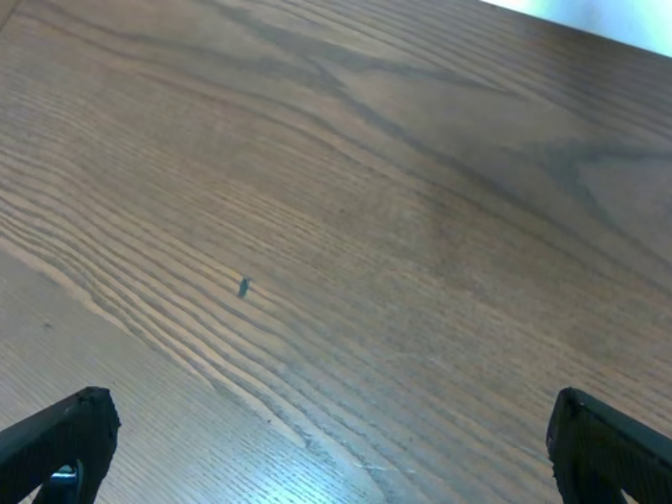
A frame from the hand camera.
- How far back from the lens is point x=198, y=109?
A. 21cm B. 11cm C. 38cm D. 70cm
- C. 38cm
- Quick one: depth of point x=630, y=347?
A. 29cm B. 61cm C. 14cm D. 129cm
- A. 29cm
- What's the range from the camera to point x=259, y=374?
A. 69cm B. 32cm
- B. 32cm
- Am I right that point x=534, y=485 is closer to the camera than point x=7, y=415, or not?
A. Yes B. No
- A. Yes
- Depth to point x=479, y=410, please.
A. 29cm B. 95cm C. 53cm
- A. 29cm
